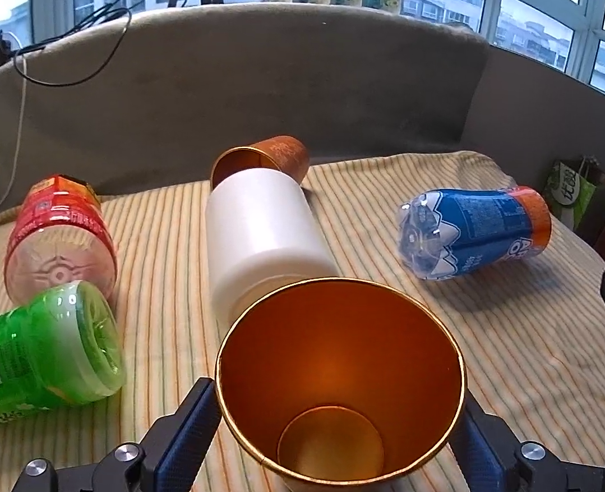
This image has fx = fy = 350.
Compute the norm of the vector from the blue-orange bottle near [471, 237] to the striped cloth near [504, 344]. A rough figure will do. roughly 7 cm
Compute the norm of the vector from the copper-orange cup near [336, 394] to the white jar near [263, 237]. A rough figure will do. roughly 8 cm
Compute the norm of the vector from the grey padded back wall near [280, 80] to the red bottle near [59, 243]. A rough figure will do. roughly 31 cm
